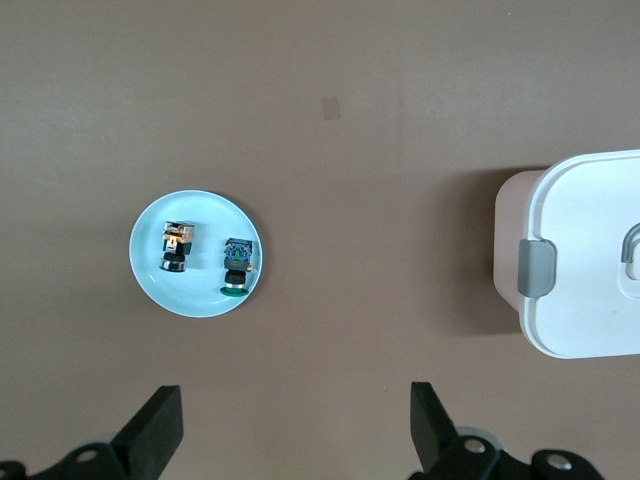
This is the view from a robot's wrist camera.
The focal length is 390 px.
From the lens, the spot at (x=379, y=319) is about 23.3 inches away.
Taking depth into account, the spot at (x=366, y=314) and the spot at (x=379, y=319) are 0.9 inches apart.
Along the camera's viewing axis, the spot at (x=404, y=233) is 22.2 inches out.
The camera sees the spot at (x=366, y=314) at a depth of 23.2 inches.
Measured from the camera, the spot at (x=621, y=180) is 15.7 inches away.
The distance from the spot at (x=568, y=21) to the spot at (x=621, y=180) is 9.9 inches.
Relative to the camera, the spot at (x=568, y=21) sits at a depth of 20.0 inches.
